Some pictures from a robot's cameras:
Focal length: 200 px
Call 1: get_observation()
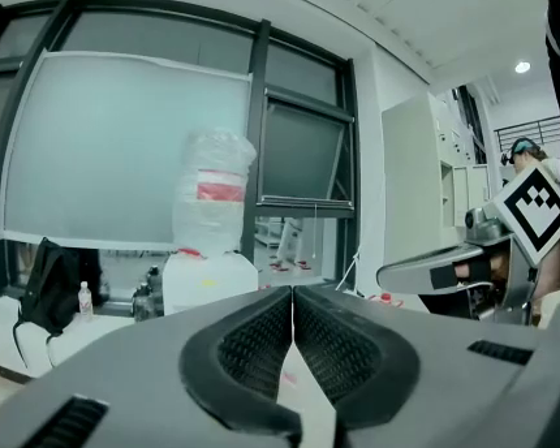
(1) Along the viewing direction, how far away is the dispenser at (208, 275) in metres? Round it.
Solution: 0.7 meters.
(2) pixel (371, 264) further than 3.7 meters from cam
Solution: No.
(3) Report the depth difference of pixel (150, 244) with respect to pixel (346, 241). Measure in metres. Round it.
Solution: -0.6 meters.
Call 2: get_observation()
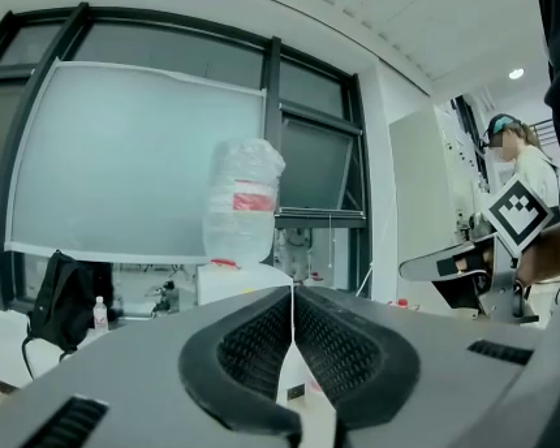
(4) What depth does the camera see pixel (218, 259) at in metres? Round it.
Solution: 0.7 meters.
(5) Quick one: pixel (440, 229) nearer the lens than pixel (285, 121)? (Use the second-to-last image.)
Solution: Yes.
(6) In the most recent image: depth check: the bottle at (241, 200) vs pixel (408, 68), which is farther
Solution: Pixel (408, 68).
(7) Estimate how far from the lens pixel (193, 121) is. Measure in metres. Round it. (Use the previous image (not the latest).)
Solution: 1.2 meters.
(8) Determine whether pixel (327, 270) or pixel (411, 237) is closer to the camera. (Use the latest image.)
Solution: Pixel (411, 237).
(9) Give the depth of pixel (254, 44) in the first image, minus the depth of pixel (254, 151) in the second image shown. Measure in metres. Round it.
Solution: 0.6 meters.
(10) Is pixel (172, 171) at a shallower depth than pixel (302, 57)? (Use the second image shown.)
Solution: Yes.
